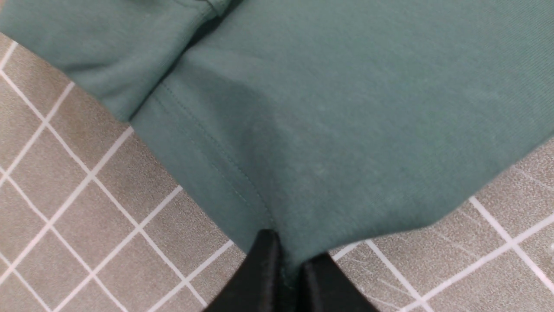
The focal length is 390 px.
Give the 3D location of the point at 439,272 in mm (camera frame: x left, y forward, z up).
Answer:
(-75, 185, -53)

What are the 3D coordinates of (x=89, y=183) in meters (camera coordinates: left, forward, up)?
(0.108, 0.224, -0.013)

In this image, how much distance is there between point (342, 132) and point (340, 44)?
0.030 metres

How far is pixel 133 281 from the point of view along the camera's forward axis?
0.758 ft

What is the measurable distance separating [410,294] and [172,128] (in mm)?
136

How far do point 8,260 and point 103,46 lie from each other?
0.183m

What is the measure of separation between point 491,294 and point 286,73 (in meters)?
0.140

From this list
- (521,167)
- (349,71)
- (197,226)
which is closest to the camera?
(349,71)

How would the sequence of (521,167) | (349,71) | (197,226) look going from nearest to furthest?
(349,71) → (521,167) → (197,226)

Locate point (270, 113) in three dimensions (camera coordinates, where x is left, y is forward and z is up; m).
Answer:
(0.003, 0.133, 0.016)

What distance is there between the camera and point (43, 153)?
0.746 feet

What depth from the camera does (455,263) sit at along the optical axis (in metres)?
0.182

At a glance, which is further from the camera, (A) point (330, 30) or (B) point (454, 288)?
(B) point (454, 288)

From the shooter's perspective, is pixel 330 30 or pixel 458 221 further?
pixel 458 221

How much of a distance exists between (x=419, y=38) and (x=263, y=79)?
0.176 feet

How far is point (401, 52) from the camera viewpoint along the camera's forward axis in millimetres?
131

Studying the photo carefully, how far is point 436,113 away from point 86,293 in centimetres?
22.7

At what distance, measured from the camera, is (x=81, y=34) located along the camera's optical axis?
153 millimetres

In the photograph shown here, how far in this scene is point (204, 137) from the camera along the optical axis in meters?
0.147

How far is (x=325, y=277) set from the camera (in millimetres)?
87

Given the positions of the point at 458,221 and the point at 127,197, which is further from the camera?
the point at 127,197

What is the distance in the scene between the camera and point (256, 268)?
9.0cm

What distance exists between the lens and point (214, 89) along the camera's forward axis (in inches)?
5.53
